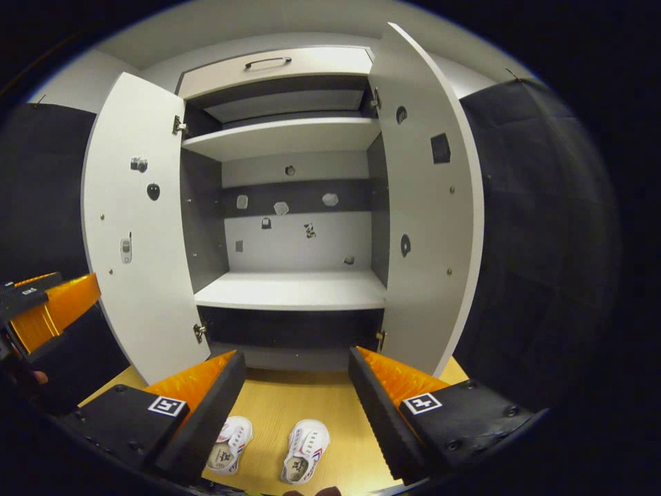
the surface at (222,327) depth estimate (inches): 25
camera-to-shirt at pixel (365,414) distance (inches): Not in the image
